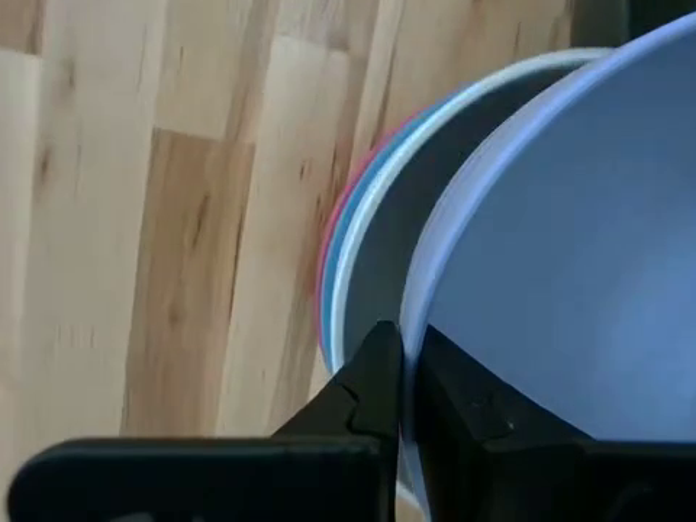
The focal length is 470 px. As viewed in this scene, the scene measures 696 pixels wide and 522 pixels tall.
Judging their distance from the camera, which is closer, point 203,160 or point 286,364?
point 203,160

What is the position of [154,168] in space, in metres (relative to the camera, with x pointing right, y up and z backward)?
(-0.086, 0.041, -0.213)

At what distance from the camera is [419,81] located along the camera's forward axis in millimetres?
231

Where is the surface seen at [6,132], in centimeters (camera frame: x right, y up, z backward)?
(-14.1, 5.3, -19.9)

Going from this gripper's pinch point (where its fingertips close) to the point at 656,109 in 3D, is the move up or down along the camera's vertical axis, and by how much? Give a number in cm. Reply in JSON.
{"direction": "up", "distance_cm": 5.4}

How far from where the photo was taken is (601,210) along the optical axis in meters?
0.115

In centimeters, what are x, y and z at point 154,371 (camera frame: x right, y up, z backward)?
(-9.3, -5.3, -22.9)

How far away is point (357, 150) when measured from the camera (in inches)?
9.06

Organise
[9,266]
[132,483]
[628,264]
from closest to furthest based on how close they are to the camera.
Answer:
[132,483] < [628,264] < [9,266]

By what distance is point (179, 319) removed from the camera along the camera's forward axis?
227mm

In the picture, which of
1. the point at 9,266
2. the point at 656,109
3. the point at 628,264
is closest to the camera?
the point at 656,109

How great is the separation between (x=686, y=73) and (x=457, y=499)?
0.326ft

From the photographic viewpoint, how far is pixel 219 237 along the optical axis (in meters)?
0.224

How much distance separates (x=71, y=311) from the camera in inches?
8.52

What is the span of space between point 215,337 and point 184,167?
0.082 metres

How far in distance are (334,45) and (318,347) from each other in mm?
147

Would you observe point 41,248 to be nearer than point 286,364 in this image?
Yes

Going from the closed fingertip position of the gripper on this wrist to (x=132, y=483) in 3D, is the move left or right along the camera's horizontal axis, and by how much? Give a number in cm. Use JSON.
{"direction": "left", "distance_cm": 3.1}

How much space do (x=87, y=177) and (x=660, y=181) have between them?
8.43 inches

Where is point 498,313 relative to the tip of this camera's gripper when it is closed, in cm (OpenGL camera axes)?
(2.3, 0.7, -0.7)

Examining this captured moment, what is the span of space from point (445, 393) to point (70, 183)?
0.654 ft

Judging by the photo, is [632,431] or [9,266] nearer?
[632,431]

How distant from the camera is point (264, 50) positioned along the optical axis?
21.3 centimetres

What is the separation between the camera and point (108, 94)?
204 mm

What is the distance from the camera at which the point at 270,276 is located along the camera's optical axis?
232 millimetres

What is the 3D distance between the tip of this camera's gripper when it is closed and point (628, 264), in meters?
0.066

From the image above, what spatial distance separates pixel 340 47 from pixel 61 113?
12.4cm
